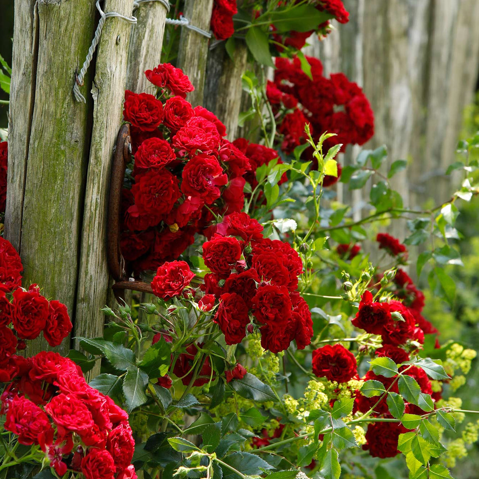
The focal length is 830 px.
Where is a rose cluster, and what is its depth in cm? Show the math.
Position in the image: (174, 171)
Edges: (166, 260), (184, 74)
Size in the image = √((184 − 166)² + (260 − 74)²) = 187 px
True size ≈ 22.0 cm
Distance from the camera = focal length × true size ÷ size in the image = 830 × 22.0 ÷ 187 = 97.6 cm
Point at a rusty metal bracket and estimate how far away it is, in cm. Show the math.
Position in the image: (114, 217)
Edges: (121, 127), (121, 300)
Size in the image = 300 − 127 = 173 px
True size ≈ 20.5 cm
Distance from the camera = focal length × true size ÷ size in the image = 830 × 20.5 ÷ 173 = 98.4 cm
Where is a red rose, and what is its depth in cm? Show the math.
Position in the image: (232, 317)
Edges: (230, 292), (234, 343)
Size in the image = √((234 − 230)² + (343 − 292)²) = 51 px
True size ≈ 5.4 cm
Distance from the camera = focal length × true size ÷ size in the image = 830 × 5.4 ÷ 51 = 87.9 cm
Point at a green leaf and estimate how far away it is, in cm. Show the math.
Position in the image: (112, 352)
Edges: (75, 338), (135, 365)
Size in the image = √((135 − 75)² + (365 − 338)²) = 66 px
True size ≈ 7.2 cm
Distance from the camera = focal length × true size ÷ size in the image = 830 × 7.2 ÷ 66 = 90.5 cm
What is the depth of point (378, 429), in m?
0.996
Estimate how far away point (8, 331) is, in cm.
86.8
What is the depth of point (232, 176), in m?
0.998
